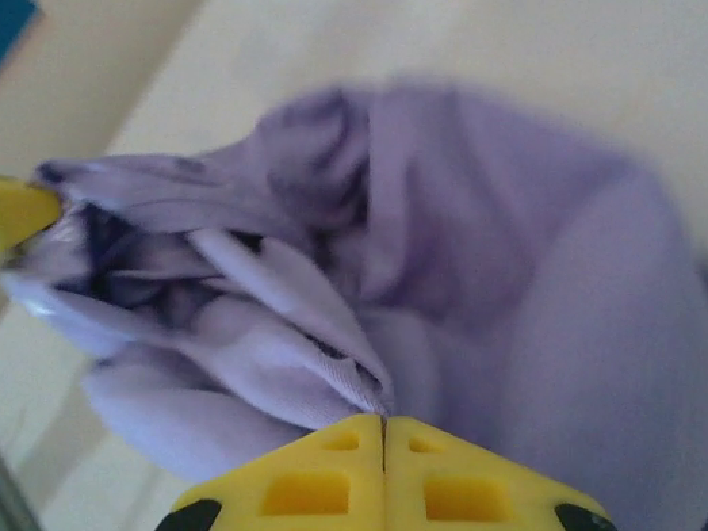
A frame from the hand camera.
Please tell me the depth of point column 71, row 465 as seen from the camera. Round it.

18 in

Can you tell if point column 210, row 430 is closer to the camera than point column 471, row 491?

Nope

Depth estimate for point column 397, row 58, please. Round it.

17 in

Along the viewing direction, how far away is point column 684, row 198? Round it.

10 in

How far away does point column 425, row 253 sit from the point where this was shot? Round it.

11 in

point column 580, row 8 further than 30 in from cam

Nope

How far is it from point column 397, row 58 over to point column 210, row 430? Round it.

14 in

